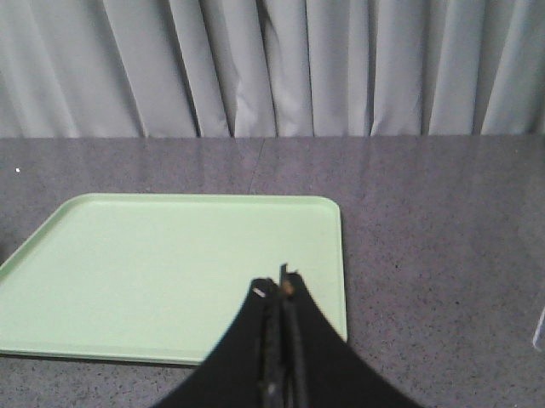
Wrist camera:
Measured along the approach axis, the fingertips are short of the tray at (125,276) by 29.8 centimetres.
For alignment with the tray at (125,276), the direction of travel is left.
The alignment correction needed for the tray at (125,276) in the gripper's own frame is 16.2 centimetres to the left and 17.4 centimetres down.
